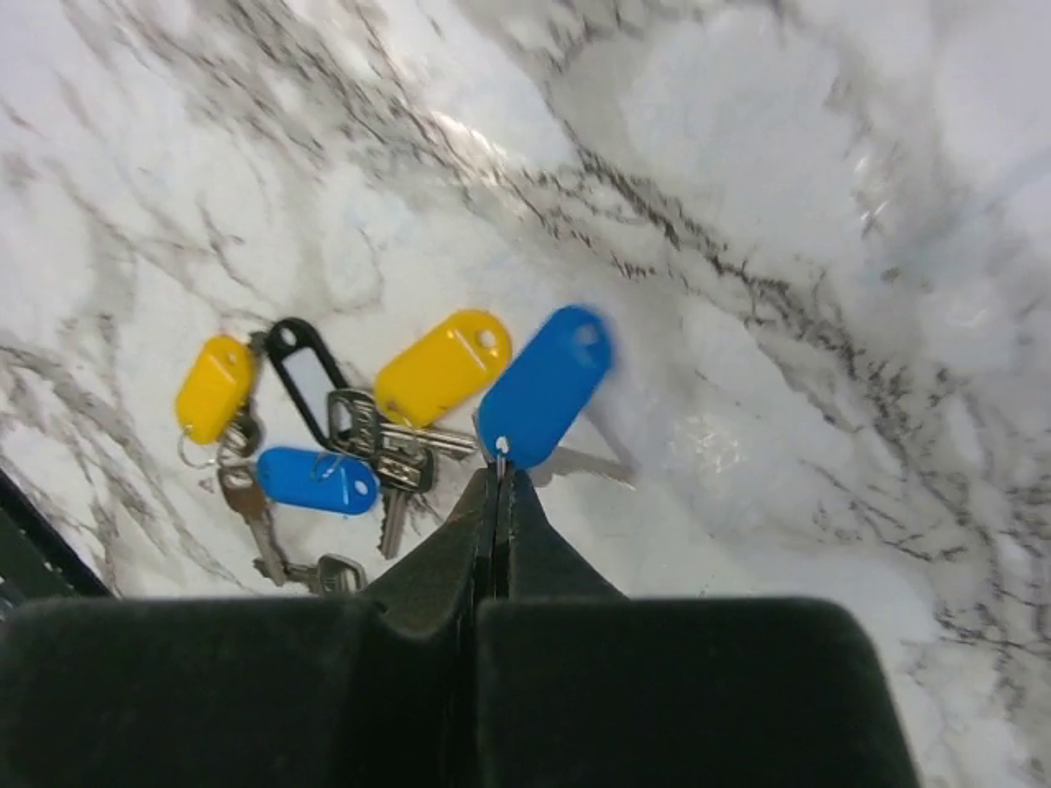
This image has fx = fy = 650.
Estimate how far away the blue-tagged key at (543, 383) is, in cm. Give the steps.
Real size ~ 2.0 cm
Edge pixels: (513, 362), (580, 410)
Size in pixels = sqrt((580 - 513)**2 + (410 - 362)**2) = 82 px
Distance = focal length * real size / size in pixels = 650 * 2.0 / 82 = 15.9 cm
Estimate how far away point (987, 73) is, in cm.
12.7
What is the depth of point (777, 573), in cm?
18.2
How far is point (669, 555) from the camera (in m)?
0.192
